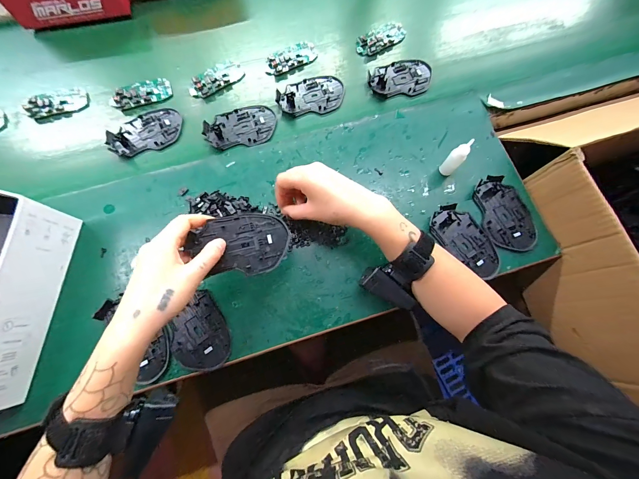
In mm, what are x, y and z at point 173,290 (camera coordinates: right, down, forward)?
(-141, 49, 268)

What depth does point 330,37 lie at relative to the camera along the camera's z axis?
0.519 metres

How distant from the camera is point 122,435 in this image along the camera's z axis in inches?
10.16

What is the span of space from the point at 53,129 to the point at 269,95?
1.171ft

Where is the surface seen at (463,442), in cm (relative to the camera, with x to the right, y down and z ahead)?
(13.0, 18.3, 25.0)

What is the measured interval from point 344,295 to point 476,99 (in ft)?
1.342

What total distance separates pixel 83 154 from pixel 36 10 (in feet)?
0.934

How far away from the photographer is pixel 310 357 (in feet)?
1.963

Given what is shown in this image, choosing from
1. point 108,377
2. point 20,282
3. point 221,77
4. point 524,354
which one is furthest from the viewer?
point 221,77

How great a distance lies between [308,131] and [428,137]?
19.5 cm

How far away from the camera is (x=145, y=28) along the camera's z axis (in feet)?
1.687

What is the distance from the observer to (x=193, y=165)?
433mm

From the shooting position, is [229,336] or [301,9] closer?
[229,336]

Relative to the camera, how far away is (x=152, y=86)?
18.67 inches

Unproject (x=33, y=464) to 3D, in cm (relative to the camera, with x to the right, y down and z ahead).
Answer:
(-23.3, 18.3, 22.6)

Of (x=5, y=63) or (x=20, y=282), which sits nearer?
(x=20, y=282)

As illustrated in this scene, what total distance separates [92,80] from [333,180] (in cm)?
47.7

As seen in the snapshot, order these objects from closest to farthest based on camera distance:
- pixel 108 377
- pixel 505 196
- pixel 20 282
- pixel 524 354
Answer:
1. pixel 108 377
2. pixel 524 354
3. pixel 20 282
4. pixel 505 196

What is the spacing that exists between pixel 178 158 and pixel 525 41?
2.153 ft

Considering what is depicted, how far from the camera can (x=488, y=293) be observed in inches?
13.34

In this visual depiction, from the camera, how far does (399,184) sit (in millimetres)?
430

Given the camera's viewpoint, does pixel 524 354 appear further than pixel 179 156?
No

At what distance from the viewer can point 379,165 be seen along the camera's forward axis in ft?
1.427
